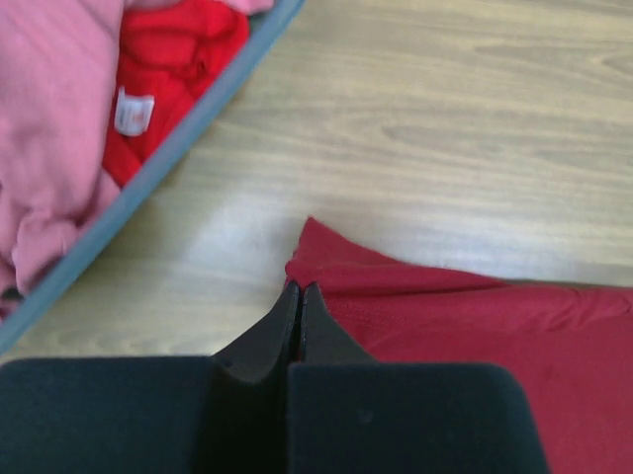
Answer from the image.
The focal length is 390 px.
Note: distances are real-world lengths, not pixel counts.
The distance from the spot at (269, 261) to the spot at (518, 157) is 19.8 centimetres.
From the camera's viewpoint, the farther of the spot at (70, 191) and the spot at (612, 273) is the spot at (612, 273).
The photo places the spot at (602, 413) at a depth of 28.6 centimetres.
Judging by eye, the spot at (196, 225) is 27.1 centimetres from the camera.
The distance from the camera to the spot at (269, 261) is 27.4 centimetres.
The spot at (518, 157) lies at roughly 28.3 centimetres from the camera.
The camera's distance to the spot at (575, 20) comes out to 28.6 centimetres.
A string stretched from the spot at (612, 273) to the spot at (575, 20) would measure 19.1 centimetres.
